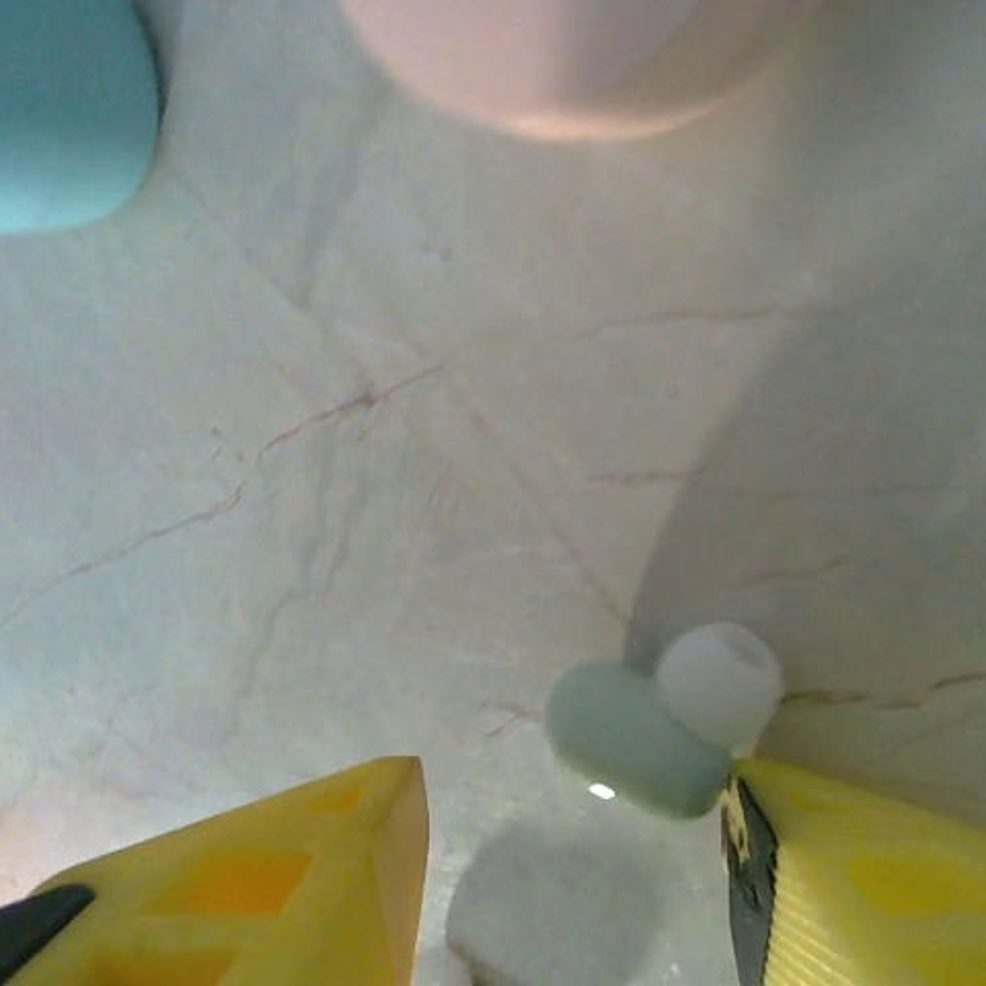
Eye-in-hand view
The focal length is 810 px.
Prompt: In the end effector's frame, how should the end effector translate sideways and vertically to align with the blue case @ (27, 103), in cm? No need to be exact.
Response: 7 left, 7 up

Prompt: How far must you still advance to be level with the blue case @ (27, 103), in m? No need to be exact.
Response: 0.04

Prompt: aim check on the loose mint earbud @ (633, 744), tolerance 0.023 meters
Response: Yep.

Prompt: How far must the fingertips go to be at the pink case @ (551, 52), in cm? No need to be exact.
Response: 8

